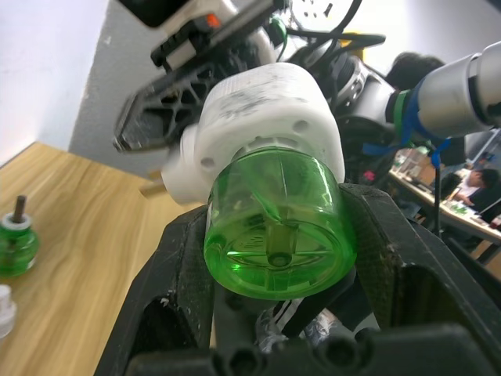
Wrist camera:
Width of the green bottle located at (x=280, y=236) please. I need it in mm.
39mm
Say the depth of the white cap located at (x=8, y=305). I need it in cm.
24.8cm
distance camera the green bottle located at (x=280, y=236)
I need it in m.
0.081m
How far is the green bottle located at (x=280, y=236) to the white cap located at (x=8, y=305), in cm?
28.0cm
